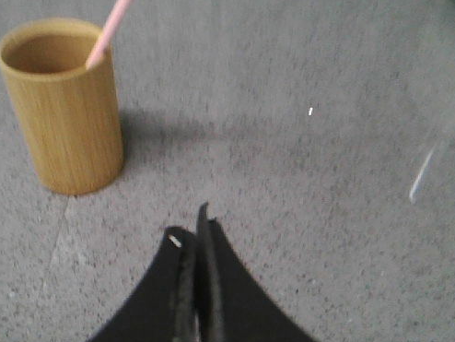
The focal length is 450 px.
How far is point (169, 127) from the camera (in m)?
0.461
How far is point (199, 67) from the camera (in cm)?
53.5
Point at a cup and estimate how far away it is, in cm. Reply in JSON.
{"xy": [64, 103], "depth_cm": 32.5}
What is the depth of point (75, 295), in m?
0.334
